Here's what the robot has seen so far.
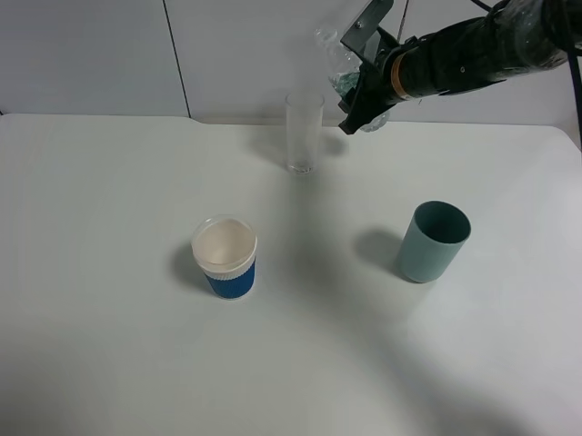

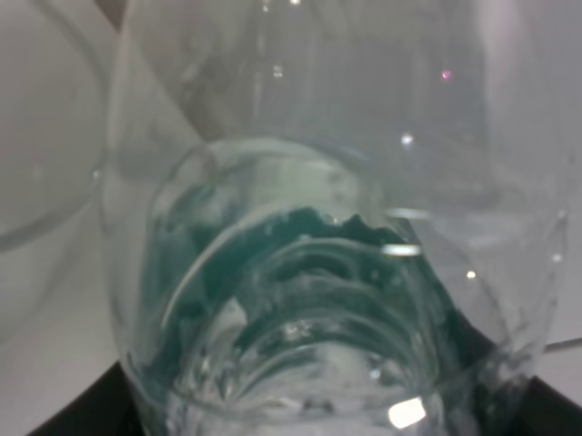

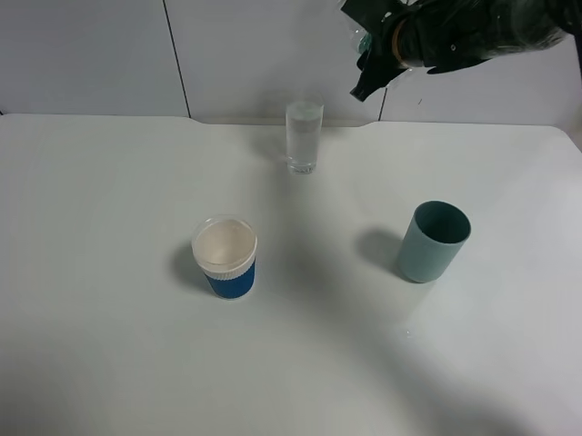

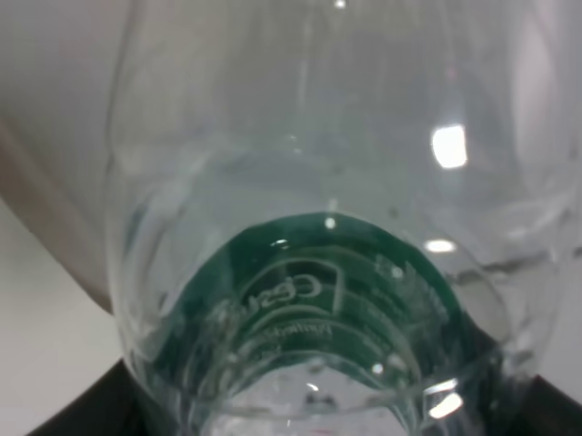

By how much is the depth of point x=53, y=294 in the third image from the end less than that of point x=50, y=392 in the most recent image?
46 mm
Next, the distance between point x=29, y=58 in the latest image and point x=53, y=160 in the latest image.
51 mm
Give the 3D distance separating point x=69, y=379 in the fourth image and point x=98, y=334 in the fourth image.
26 mm
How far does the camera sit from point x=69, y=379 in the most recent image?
253 mm
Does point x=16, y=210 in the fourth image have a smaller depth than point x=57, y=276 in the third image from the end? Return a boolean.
false
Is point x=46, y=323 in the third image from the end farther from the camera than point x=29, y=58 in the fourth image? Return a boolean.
false
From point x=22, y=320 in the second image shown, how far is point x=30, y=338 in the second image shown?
7 mm
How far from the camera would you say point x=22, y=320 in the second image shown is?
192 mm
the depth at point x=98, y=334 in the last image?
271 mm
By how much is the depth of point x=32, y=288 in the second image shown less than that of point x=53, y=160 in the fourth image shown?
80 mm
